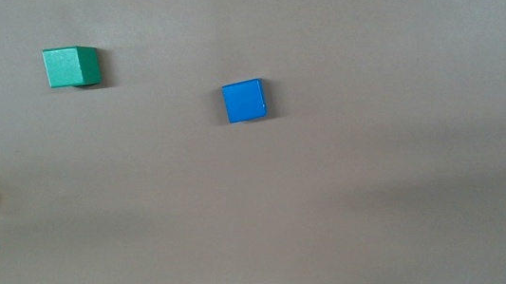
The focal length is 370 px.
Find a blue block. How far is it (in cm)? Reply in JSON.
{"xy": [244, 96], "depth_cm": 48.0}
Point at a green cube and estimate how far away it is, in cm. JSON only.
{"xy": [71, 66], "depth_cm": 48.1}
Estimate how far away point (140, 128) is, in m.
0.548
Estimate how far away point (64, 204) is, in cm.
59.0
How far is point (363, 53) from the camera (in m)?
0.502
